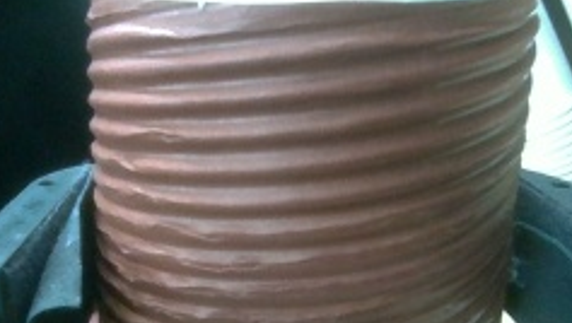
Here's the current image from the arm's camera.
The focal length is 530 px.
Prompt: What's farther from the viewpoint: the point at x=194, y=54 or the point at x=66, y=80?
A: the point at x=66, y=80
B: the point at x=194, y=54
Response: A

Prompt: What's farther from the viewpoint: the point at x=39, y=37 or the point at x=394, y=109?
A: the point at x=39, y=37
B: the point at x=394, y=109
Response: A

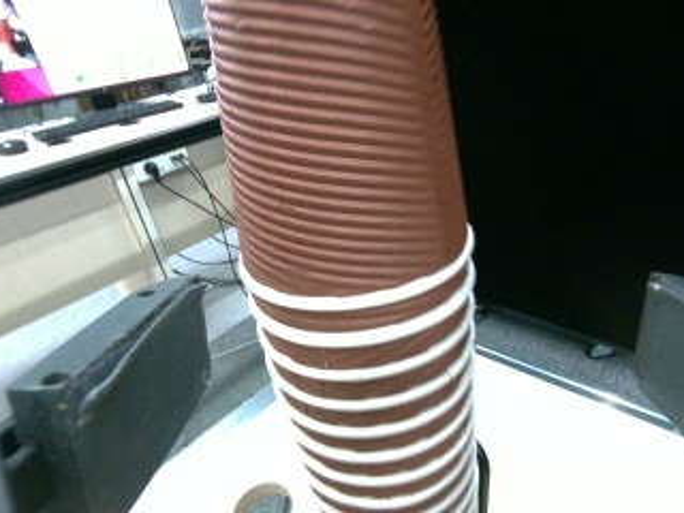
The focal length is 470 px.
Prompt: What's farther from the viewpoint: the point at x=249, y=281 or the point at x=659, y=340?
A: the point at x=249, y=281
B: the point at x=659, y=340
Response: A

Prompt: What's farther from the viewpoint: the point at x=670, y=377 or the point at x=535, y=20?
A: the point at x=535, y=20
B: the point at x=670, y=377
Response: A

